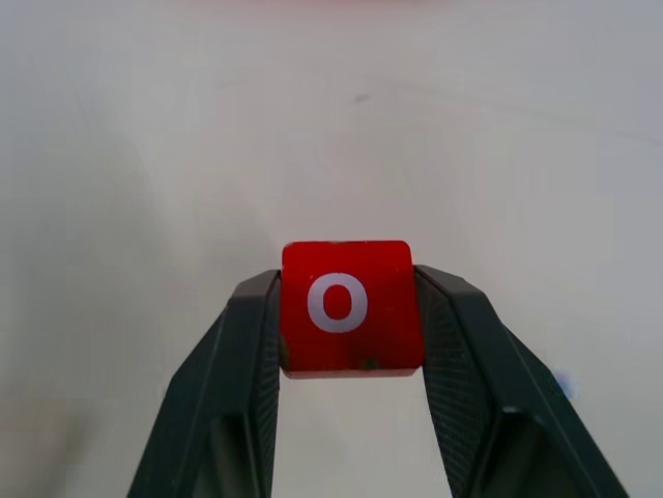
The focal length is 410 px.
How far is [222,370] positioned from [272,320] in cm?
1.9

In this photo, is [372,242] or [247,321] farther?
[372,242]

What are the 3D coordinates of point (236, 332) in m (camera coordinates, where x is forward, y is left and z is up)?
(0.068, 0.015, -0.014)

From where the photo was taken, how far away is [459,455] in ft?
0.223

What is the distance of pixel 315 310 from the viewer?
0.305 feet

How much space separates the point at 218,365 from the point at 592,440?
2.19 inches

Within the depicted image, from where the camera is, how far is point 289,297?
9.4cm

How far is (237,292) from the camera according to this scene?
8.1cm

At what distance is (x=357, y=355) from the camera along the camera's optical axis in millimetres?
90

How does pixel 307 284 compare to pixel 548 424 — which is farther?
pixel 307 284

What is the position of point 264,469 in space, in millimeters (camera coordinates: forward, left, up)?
(65, 10, -35)

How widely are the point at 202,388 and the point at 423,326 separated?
0.049m

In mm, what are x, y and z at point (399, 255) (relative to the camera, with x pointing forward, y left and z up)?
(98, -17, -2)

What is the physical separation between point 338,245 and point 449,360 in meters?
0.039

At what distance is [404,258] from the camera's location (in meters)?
0.097

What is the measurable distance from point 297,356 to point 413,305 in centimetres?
2.8

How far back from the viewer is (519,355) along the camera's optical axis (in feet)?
0.208

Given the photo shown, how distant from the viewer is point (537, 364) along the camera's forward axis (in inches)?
2.50

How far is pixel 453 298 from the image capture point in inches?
2.91

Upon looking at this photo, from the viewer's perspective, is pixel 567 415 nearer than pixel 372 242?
Yes

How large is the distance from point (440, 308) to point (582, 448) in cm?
3.0
